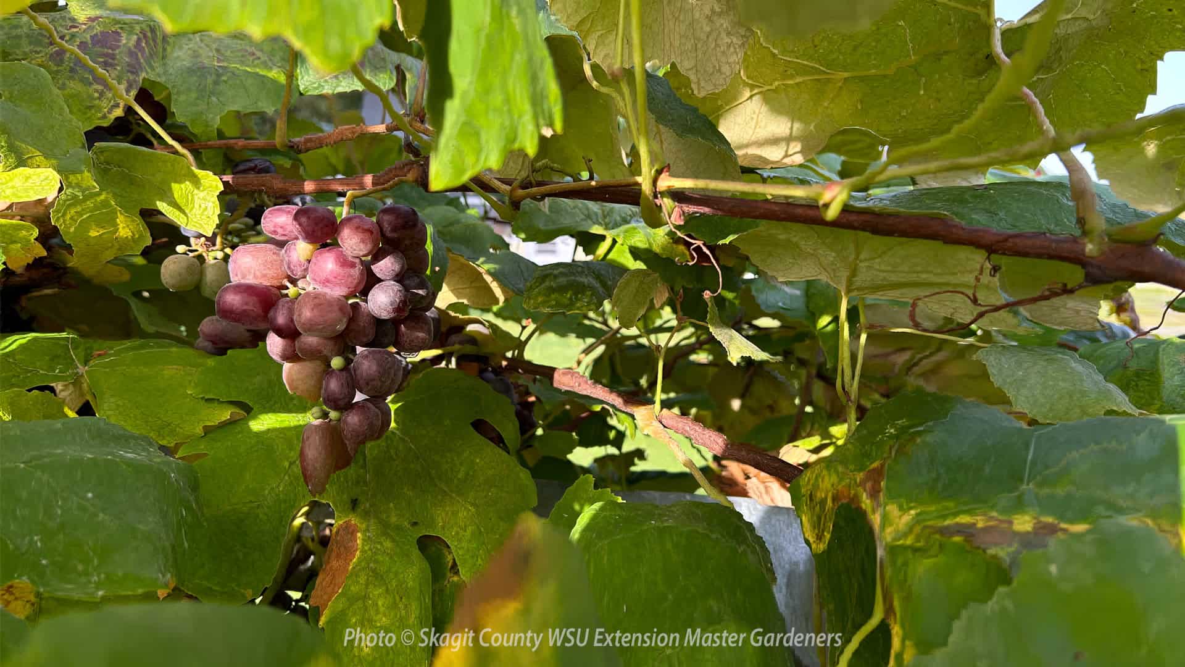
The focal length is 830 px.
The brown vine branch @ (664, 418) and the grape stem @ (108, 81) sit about 25.1 centimeters from each other.
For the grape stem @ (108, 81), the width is 0.3 centimeters.
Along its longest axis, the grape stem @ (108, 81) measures 8.5 centimeters.
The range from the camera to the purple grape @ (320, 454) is 28.6 centimeters.
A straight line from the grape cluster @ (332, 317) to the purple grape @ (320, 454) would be 4.7 centimeters long.
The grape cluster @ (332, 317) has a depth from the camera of 28.3 centimeters.
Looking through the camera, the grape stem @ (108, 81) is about 31.5 centimeters away.
